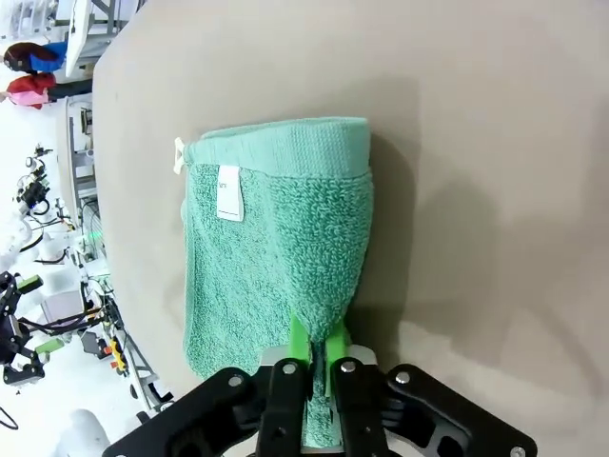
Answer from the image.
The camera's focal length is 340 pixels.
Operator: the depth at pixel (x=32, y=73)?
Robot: Relative to the camera, pixel (x=32, y=73) sits at a depth of 3035 mm.
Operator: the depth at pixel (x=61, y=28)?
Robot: Relative to the camera, pixel (x=61, y=28) sits at a depth of 3229 mm.
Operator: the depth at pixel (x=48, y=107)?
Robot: Relative to the camera, pixel (x=48, y=107) sits at a depth of 3673 mm.
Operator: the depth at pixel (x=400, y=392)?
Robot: Relative to the camera, pixel (x=400, y=392) sits at a depth of 91 mm.
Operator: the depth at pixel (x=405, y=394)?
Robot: Relative to the camera, pixel (x=405, y=394) sits at a depth of 89 mm.
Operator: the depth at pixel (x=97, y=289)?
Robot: Relative to the camera, pixel (x=97, y=289) sits at a depth of 1528 mm.
